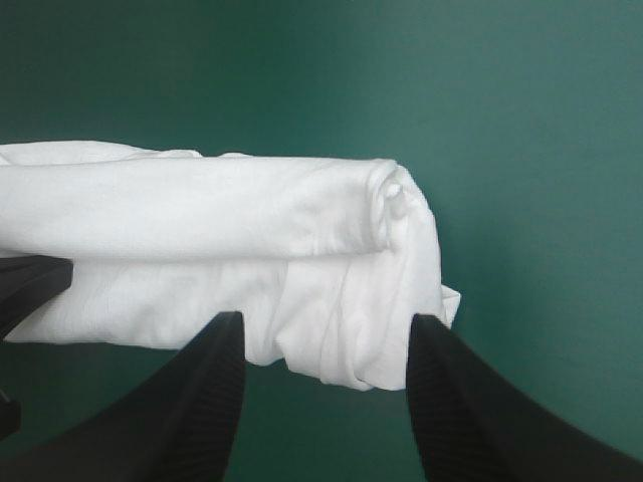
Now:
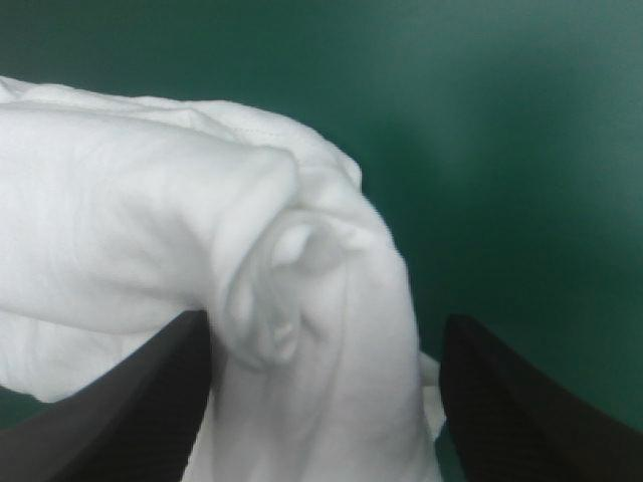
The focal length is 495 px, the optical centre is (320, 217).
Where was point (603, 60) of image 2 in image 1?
[521, 138]
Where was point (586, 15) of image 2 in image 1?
[511, 119]
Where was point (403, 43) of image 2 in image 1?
[428, 131]
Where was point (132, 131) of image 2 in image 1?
[306, 160]
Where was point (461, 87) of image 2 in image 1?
[457, 151]
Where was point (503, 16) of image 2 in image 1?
[475, 120]
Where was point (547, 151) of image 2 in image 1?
[500, 179]
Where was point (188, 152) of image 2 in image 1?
[337, 167]
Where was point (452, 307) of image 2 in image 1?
[458, 265]
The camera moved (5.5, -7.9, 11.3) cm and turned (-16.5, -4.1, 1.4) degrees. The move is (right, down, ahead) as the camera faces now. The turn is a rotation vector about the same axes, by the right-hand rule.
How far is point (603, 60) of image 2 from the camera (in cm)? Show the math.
Match in image 1: (521, 138)
Lens distortion: small
With the camera's turn undone = (521, 138) rotated by (16.5, 4.1, -1.4) degrees = (582, -32)
Disparity in y = -32 - 60 = -92 px
Pixels from centre = -32 - 217 = -249 px
Depth = (focal length · move down - pixels from centre · move ahead) / disparity = (495 · (-7.9) - (-249) · 11.3) / (-92) = (-3910.5 - (-2813.7)) / (-92) = -1096.8 / (-92) = 11.9 cm
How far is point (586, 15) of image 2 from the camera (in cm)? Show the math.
Match in image 1: (511, 119)
Lens distortion: small
With the camera's turn undone = (511, 119) rotated by (16.5, 4.1, -1.4) degrees = (573, -55)
Disparity in y = -55 - 15 = -70 px
Pixels from centre = -55 - 217 = -272 px
Depth = (focal length · move down - pixels from centre · move ahead) / disparity = (495 · (-7.9) - (-272) · 11.3) / (-70) = (-3910.5 - (-3073.6)) / (-70) = -836.9 / (-70) = 12.0 cm
